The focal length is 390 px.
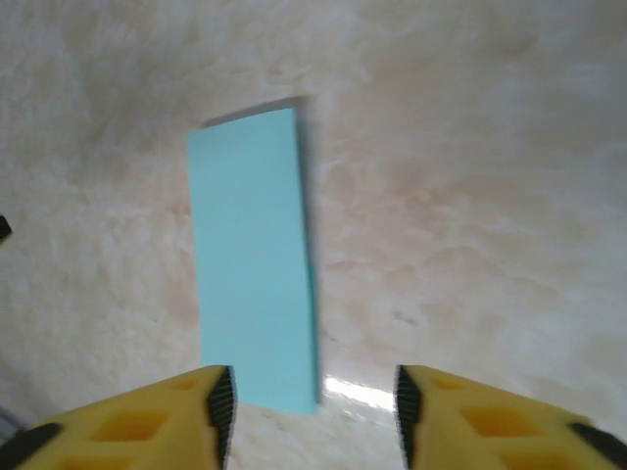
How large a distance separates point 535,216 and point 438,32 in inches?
4.42

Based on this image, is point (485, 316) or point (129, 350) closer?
point (485, 316)

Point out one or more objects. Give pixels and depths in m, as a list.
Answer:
- sheet [254,256]: 0.280 m

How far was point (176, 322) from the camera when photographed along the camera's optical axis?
1.083ft

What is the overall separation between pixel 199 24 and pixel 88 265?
266 mm

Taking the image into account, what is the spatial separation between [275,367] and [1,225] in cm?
20.3

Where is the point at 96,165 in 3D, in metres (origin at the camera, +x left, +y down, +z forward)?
(0.223, -0.075, 0.392)

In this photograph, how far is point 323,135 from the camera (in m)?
0.25

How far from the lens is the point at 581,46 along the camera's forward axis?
0.18 m

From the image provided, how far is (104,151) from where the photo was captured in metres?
0.38

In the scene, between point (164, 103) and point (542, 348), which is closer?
point (542, 348)

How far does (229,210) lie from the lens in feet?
0.94

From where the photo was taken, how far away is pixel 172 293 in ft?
1.09

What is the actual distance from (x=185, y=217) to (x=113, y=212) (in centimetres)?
10.7

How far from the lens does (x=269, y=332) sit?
0.27 meters

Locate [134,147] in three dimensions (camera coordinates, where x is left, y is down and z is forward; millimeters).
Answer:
(167, -86, 357)

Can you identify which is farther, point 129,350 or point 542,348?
point 129,350

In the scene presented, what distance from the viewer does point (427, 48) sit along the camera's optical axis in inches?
8.38
